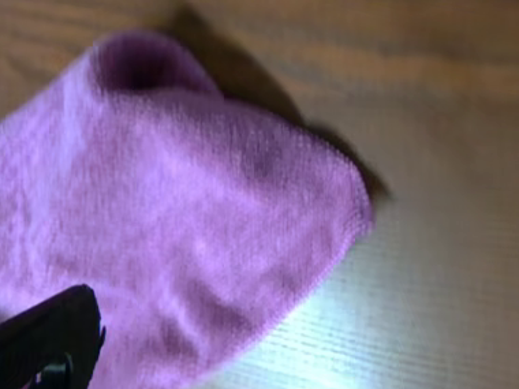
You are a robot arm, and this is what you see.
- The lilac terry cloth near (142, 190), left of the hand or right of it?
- left
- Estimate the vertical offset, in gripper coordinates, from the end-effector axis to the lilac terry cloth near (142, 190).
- 1 in down
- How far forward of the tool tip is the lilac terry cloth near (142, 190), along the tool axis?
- 4 in
